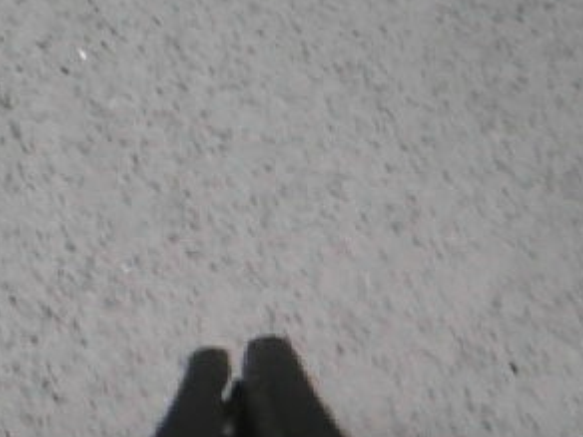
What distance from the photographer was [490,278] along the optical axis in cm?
31.7

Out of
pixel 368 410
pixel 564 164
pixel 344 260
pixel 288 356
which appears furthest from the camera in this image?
pixel 564 164

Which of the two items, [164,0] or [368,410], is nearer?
[368,410]

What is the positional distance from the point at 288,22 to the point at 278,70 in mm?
23

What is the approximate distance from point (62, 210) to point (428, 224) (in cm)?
11.8

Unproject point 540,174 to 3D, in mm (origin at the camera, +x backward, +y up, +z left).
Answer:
(-338, 15, -84)

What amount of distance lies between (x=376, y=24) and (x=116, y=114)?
103 millimetres

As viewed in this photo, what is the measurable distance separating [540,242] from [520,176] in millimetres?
25

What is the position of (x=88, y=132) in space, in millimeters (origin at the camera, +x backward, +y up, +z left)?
(-326, 29, 68)

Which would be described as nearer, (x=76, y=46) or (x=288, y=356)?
(x=288, y=356)

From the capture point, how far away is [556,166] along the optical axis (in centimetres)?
34.0

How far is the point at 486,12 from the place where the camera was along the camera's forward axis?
14.58 inches

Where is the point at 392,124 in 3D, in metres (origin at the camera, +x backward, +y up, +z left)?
(-0.341, 0.033, -0.035)

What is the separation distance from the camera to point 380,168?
0.332m

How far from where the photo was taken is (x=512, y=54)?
0.361 metres

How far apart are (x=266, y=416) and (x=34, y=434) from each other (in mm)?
201

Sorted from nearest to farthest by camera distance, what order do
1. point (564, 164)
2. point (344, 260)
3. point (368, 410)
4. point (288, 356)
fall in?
point (288, 356) < point (368, 410) < point (344, 260) < point (564, 164)

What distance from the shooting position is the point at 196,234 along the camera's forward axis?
0.312 m

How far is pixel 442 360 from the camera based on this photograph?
30.2cm

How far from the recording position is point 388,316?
0.307 m

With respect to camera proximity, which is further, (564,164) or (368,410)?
(564,164)

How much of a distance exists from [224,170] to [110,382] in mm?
80

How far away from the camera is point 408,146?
337mm
